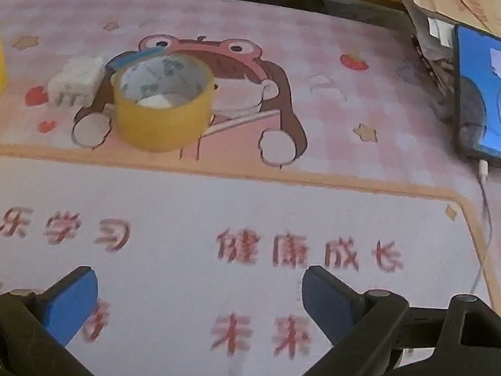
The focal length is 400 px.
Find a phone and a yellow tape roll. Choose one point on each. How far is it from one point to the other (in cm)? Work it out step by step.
Phone: pixel (485, 94), depth ≈ 34.2 cm
Yellow tape roll: pixel (164, 110), depth ≈ 30.2 cm
Offset across the image ≈ 33.6 cm
Depth offset = 34.2 - 30.2 = 4.0 cm
Straight-line distance = √(offset across the image² + depth offset²) = √(33.6² + 4.0²) = 33.8 cm
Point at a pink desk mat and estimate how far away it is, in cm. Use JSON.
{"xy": [346, 185], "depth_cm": 31.6}
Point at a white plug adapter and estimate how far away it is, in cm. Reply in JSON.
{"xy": [77, 81], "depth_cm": 34.9}
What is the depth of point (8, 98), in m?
0.371
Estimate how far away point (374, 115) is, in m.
0.385
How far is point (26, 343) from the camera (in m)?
0.067
